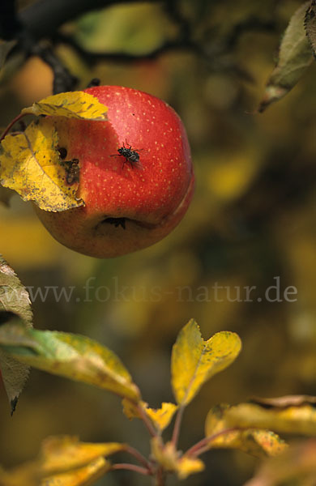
> What's the depth of the black fly at (130, 155) in this frame?
1. 70.1cm 2. 133.2cm 3. 36.9cm
3.
> Work out how far the yellow leaf at (199, 360) is from the camera's viewpoint.
1. 232.0cm 2. 64.1cm 3. 33.7cm 4. 122.0cm
3.
> dist the apple at (123, 175) to the black fly at (130, 155)?
0.9cm
> Compute the norm of the vector from point (80, 202) to the yellow leaf at (199, 360).
1. 16.7cm 2. 35.4cm 3. 7.8cm 4. 75.3cm
3.
> Estimate the true distance between point (117, 158) and point (83, 232).
1. 3.6cm 2. 6.0cm
1.
> What depth does the camera see point (117, 158) at?
1. 37.2cm 2. 125.0cm 3. 68.2cm 4. 229.1cm
1.
> How far off is the apple at (123, 175) from whoever took this picture?
1. 9.0cm 2. 18.3cm 3. 37.3cm
3.
